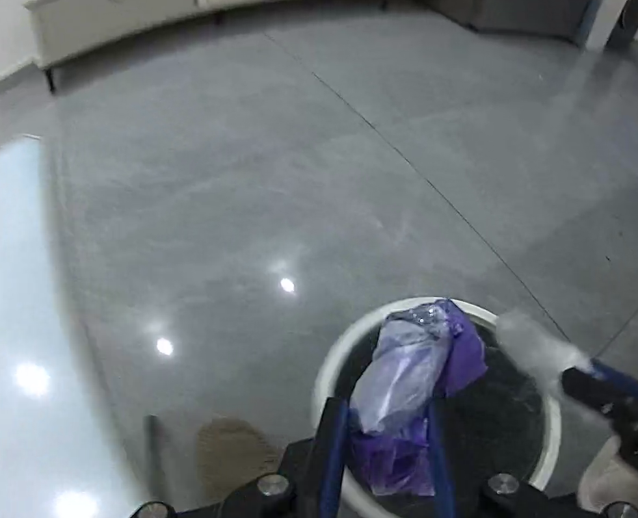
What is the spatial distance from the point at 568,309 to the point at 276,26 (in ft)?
4.92

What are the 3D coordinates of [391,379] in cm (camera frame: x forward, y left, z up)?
(11.7, -2.2, -3.7)

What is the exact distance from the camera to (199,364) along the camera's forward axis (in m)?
0.63

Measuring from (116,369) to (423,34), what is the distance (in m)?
1.69

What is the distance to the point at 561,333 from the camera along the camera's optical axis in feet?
2.25

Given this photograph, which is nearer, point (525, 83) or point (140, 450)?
point (140, 450)

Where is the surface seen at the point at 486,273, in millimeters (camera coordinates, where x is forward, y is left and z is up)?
(765, -341, -26)

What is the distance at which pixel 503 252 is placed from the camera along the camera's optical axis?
2.634ft

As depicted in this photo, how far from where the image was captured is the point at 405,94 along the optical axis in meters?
1.17

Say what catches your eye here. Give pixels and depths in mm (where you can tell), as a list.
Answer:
- purple-and-clear plastic wad (412,373)
- black-lined bin (548,439): 322 mm

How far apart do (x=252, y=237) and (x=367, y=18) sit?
138.0 cm

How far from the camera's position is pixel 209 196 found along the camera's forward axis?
85.5cm

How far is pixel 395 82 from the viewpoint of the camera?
121.9 centimetres

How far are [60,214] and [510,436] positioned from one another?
3.318 ft

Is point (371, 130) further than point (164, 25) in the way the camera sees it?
No

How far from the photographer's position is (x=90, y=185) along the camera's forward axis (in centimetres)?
87.8

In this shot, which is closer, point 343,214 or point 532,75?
point 343,214

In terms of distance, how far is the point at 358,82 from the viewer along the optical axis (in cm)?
119.5
